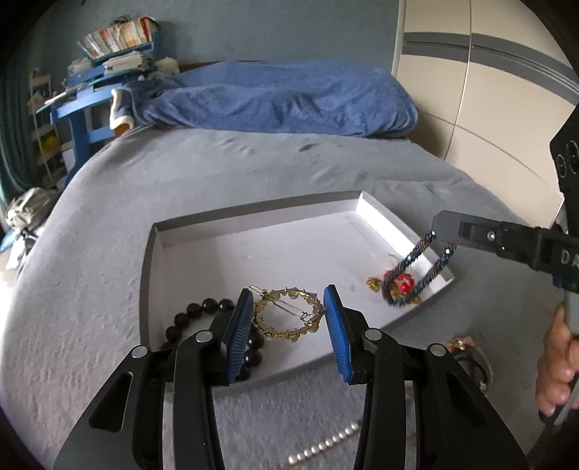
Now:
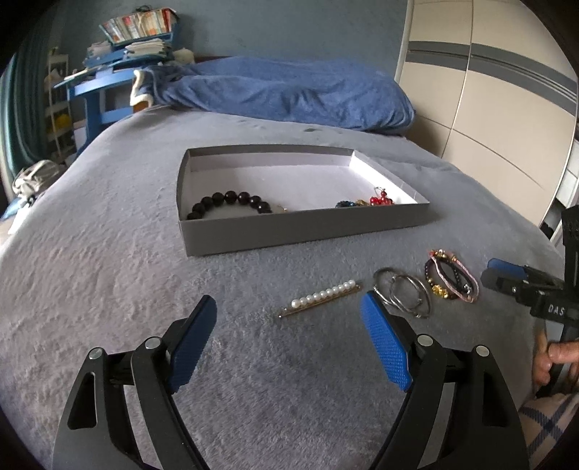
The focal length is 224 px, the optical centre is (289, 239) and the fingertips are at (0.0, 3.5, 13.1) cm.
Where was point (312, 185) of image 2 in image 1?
[309, 257]
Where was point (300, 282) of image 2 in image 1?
[297, 433]
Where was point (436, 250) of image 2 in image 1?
[455, 339]
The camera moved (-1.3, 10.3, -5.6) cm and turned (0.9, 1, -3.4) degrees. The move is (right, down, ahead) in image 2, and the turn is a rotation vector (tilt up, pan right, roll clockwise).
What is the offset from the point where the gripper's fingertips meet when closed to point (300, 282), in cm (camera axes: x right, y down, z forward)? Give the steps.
In image 1: (297, 433)
Lens distortion: too large to triangulate
Depth ≈ 16.7 cm
Right of the camera = (x - centre x) * depth / focal length = (300 - 289) * 16.7 / 224 = 0.8 cm
Down from the camera = (y - centre y) * depth / focal length = (282 - 239) * 16.7 / 224 = 3.2 cm
From the fingertips = (right, down, depth) - fingertips = (0.8, 3.2, 16.7) - (0.0, 3.5, 13.1) = (0.8, -0.3, 3.6) cm
Would the fingertips close on that exact spot? no
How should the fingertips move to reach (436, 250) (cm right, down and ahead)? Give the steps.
In image 1: (455, 339)
Lens distortion: too large to triangulate
Depth ≈ 22.7 cm
Right of the camera ≈ 17.6 cm
Down from the camera ≈ 1.4 cm
From the fingertips = (right, down, depth) - fingertips = (17.6, 1.4, 22.7) - (0.0, 3.5, 13.1) = (17.6, -2.1, 9.6) cm
Would the fingertips close on that exact spot? no
